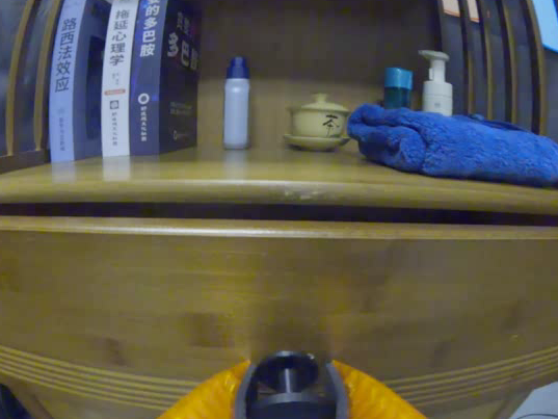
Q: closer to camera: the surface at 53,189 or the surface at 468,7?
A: The surface at 53,189.
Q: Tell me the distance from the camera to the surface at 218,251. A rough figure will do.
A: ~14 cm.
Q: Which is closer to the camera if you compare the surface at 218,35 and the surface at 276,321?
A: The surface at 276,321.
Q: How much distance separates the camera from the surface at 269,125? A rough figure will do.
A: ~49 cm.
